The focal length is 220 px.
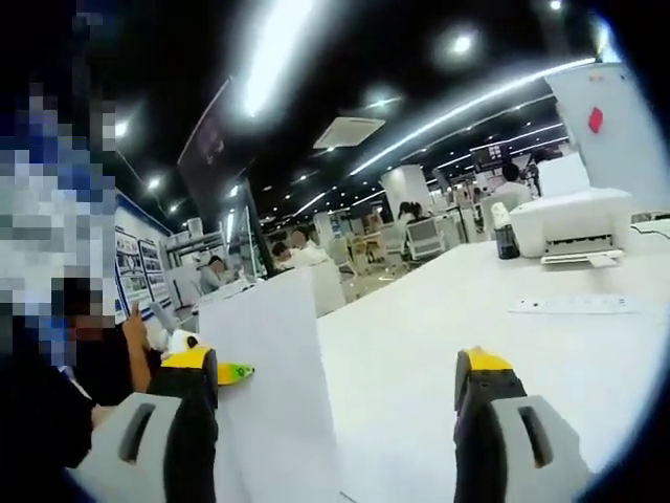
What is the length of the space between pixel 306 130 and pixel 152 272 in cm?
339.1

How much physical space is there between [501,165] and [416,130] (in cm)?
213.0

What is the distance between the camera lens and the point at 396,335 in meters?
0.390

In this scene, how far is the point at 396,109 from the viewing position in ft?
9.438

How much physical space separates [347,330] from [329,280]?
1600mm

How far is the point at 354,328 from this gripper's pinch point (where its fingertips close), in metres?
0.379

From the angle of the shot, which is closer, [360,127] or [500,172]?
[500,172]

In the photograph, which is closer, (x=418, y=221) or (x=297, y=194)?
(x=418, y=221)

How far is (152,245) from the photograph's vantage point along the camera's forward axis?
9.863ft

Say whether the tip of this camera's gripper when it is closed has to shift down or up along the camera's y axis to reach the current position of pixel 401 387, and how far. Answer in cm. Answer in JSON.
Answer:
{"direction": "down", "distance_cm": 12.0}

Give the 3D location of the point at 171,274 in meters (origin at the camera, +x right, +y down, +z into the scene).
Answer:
(-3.260, 0.382, 3.475)

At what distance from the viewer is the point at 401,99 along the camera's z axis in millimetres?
2596

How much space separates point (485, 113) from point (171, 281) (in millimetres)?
7350

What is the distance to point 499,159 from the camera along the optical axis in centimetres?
206.7

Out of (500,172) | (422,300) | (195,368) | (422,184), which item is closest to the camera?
(195,368)

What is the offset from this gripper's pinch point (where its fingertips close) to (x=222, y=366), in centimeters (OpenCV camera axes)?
(-16.8, 9.9, 12.0)

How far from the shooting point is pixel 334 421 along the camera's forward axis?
21.5 centimetres

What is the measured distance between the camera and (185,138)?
208.2 centimetres

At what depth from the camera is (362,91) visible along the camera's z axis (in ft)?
7.624

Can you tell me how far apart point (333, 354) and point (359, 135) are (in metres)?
3.582

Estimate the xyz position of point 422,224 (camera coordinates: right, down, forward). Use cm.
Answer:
(116.9, -40.4, 280.0)

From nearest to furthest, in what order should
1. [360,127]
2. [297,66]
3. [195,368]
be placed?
[195,368] → [297,66] → [360,127]

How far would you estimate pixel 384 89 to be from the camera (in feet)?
7.678

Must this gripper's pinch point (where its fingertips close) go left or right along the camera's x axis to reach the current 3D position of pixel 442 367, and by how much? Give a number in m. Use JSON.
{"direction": "right", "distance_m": 0.137}

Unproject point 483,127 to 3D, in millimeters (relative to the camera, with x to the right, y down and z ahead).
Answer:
(3476, -3006, 3684)

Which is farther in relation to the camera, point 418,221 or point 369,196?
point 369,196

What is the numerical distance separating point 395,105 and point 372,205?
9.224ft
